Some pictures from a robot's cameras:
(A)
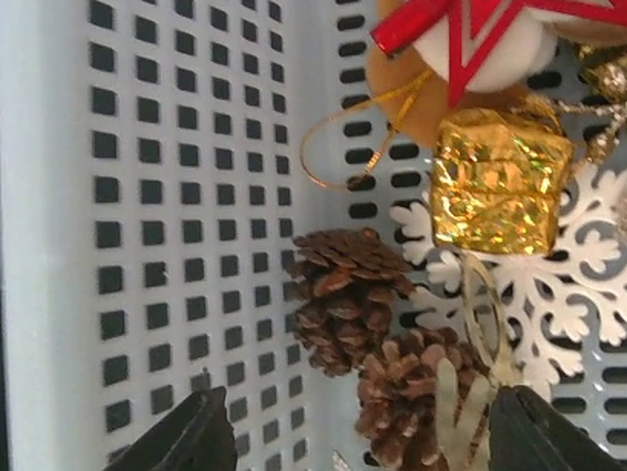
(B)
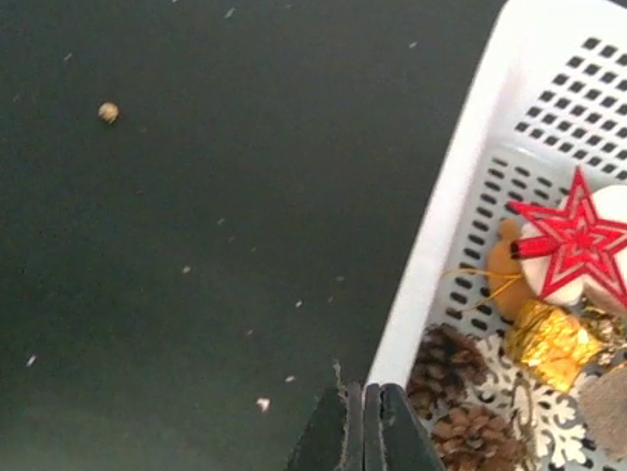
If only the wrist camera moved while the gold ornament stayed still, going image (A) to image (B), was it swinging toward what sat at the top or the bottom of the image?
the top
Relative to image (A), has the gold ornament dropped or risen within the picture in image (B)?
dropped
